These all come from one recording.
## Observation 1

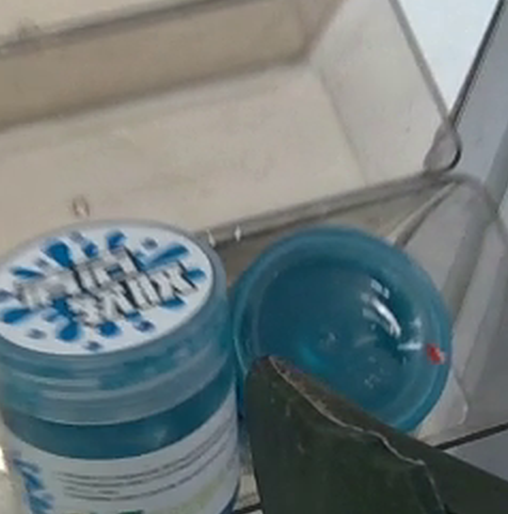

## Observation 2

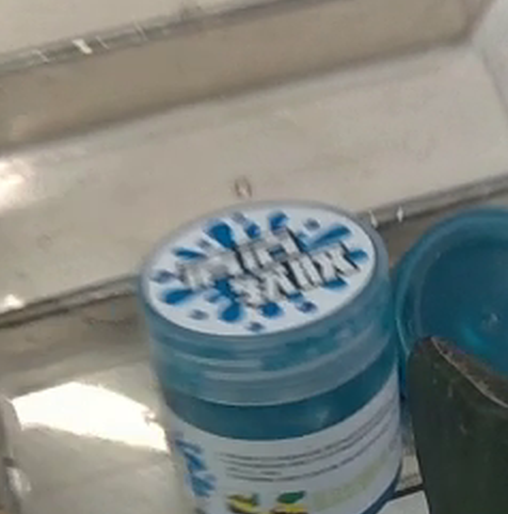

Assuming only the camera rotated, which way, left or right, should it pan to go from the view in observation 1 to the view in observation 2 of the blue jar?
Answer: left
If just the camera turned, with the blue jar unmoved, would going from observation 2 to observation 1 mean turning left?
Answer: no
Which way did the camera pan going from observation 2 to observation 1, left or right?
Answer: right
